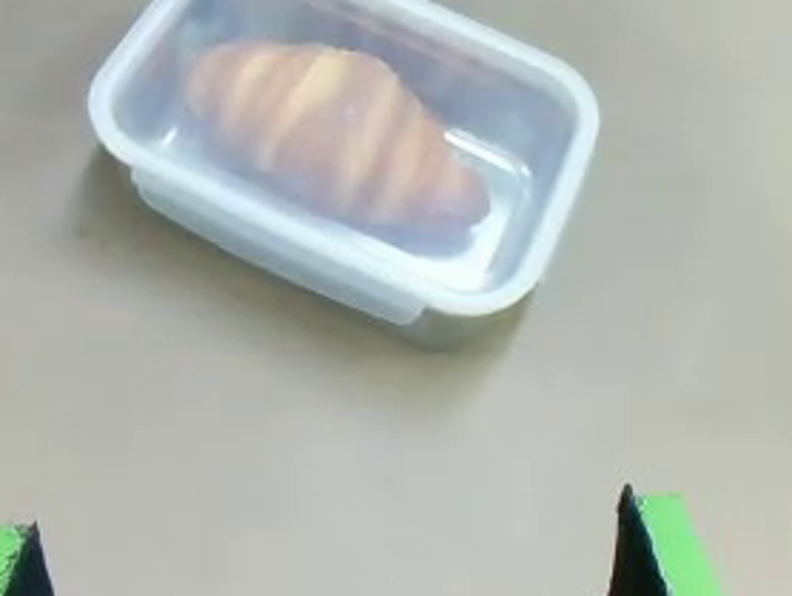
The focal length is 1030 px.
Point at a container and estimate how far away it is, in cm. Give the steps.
Position in the image: (511, 115)
Endpoints: (126, 37), (560, 230)
Size in the image = sqrt((560 - 126)^2 + (230 - 37)^2) = 475 px
Real size ≈ 19.3 cm
Distance = focal length * real size / size in the image = 1030 * 19.3 / 475 = 41.9 cm
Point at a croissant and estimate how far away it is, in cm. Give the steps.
Position in the image: (320, 118)
Endpoints: (208, 49), (480, 216)
Size in the image = sqrt((480 - 208)^2 + (216 - 49)^2) = 319 px
Real size ≈ 14.1 cm
Distance = focal length * real size / size in the image = 1030 * 14.1 / 319 = 45.5 cm
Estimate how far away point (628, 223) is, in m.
0.467
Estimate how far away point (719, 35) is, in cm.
53.4
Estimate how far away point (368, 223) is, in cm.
43.7
